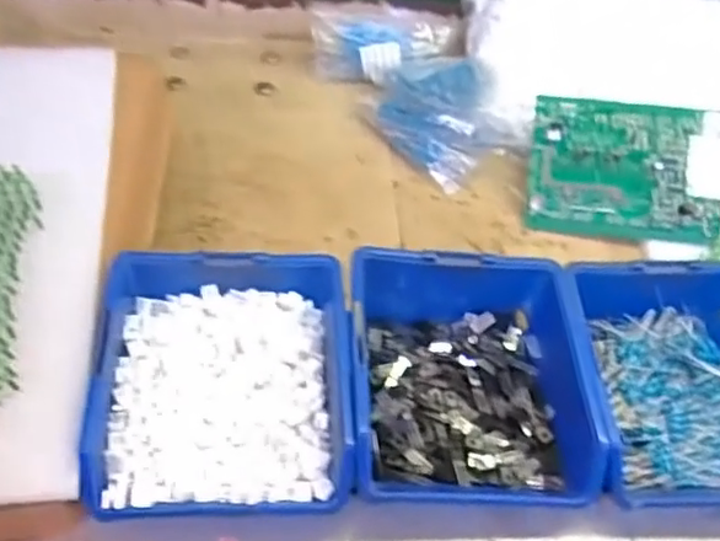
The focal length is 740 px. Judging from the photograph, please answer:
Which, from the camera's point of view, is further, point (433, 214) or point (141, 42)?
point (141, 42)

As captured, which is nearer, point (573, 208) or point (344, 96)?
point (573, 208)

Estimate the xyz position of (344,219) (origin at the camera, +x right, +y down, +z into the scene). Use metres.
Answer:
(-0.010, -0.035, 0.499)

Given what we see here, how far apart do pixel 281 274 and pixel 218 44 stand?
28.6 cm

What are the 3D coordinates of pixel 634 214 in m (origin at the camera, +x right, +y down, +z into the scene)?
(0.190, -0.039, 0.509)

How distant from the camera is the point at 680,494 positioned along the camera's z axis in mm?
366

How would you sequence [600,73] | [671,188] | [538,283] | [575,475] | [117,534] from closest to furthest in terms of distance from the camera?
[117,534] → [575,475] → [538,283] → [671,188] → [600,73]

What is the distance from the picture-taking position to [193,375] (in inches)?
14.36

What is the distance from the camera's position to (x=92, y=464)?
316 mm

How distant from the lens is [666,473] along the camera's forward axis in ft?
1.223

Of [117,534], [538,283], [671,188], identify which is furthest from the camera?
[671,188]

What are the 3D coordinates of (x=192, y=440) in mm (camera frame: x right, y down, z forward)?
(-79, 80, 347)

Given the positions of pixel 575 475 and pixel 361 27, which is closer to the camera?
pixel 575 475

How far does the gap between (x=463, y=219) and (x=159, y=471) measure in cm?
27.1

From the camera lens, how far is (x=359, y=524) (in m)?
0.356

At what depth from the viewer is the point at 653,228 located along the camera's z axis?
0.507 m

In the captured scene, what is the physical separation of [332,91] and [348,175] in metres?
0.093

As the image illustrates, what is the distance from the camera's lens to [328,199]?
0.509 metres

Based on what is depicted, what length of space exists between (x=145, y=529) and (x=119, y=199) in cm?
18.2

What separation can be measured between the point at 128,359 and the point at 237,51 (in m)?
0.323

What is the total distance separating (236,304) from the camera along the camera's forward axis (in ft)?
1.279

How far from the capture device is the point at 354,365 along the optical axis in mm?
349

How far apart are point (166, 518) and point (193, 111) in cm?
32.6
